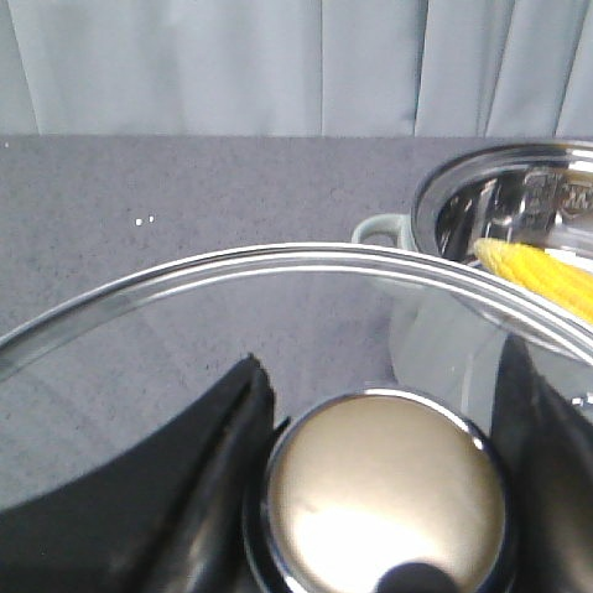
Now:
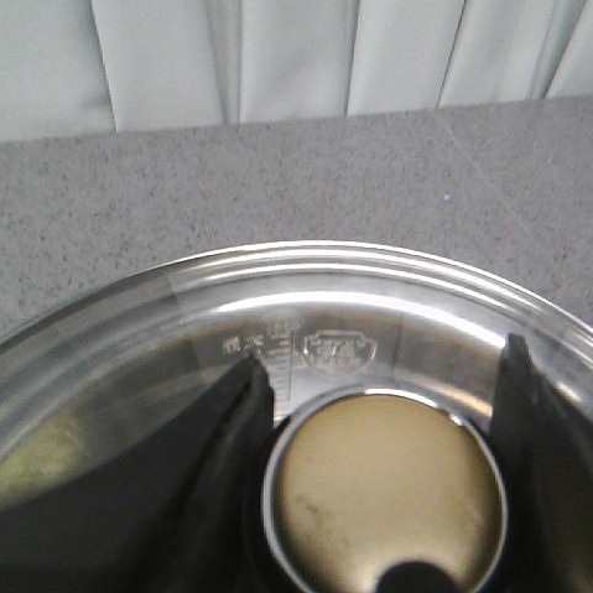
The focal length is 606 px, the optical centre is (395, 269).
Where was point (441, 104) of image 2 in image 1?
out of view
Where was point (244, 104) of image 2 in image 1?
[492, 121]
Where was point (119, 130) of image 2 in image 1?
[417, 132]
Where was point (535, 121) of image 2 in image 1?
out of view
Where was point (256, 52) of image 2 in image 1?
[506, 87]
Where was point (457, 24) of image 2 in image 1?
out of view
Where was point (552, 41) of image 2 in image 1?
out of view
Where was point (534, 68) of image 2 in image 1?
out of view
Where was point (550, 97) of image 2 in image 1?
out of view
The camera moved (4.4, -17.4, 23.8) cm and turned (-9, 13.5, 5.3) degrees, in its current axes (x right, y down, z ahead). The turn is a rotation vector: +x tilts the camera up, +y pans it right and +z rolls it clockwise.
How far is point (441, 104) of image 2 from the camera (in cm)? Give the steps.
Match in image 1: out of view, so can't triangulate
Depth by eye ≈ 57.9 cm
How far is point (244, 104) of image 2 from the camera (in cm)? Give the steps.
Match in image 1: (492, 121)
Lens distortion: small
Corrected for the turn = (492, 121) rotated by (9, -13.5, -5.3) degrees = (330, 14)
Parallax in y = 14 − 104 = -90 px
Pixels from centre = 14 − 269 = -255 px
Depth = (focal length × move down − pixels from centre × move ahead) ÷ parallax = (606 × (-17.4) − (-255) × 23.8) ÷ (-90) = (-10544.4 − (-6069)) ÷ (-90) = -4475.4 ÷ (-90) = 49.7 cm
